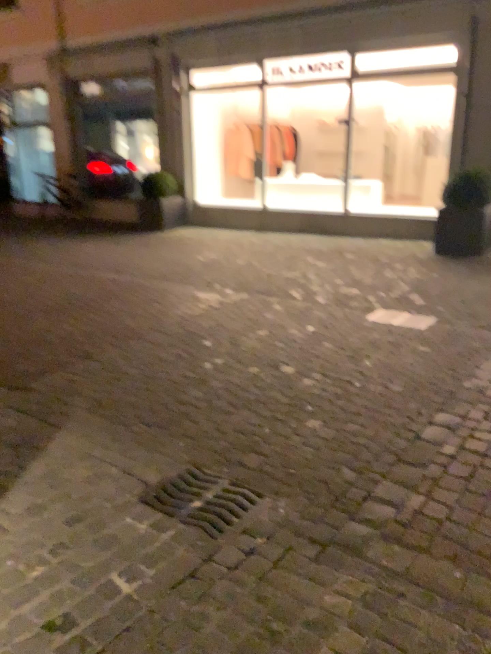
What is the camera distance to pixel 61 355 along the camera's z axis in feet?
12.9

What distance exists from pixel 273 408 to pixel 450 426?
0.93 m

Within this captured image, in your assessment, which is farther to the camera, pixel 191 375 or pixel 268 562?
pixel 191 375

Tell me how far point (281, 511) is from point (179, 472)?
552 millimetres

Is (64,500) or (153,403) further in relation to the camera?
(153,403)

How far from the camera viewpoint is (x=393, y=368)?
3.53 metres

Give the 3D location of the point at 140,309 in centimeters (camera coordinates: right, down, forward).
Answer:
(-93, -10, 491)

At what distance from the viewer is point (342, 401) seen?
312cm

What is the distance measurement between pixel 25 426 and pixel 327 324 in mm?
2384

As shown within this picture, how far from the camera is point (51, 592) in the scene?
182 centimetres

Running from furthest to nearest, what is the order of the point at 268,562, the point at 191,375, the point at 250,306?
the point at 250,306
the point at 191,375
the point at 268,562

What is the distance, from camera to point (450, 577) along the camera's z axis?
188 cm

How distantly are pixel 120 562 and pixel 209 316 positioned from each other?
2839 mm

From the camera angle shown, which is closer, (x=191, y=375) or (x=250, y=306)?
(x=191, y=375)

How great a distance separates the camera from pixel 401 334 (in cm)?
412

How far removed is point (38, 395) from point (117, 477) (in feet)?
3.62

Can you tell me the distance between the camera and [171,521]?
7.22 feet

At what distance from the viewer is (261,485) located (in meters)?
2.43

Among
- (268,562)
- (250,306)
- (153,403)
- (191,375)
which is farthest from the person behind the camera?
(250,306)

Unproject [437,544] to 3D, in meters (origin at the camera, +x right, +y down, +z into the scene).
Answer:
(0.71, 0.83, 2.03)

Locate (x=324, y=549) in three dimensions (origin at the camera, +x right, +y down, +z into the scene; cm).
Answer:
(30, 85, 202)

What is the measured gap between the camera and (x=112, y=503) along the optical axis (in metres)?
2.30

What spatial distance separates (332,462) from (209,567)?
33.2 inches
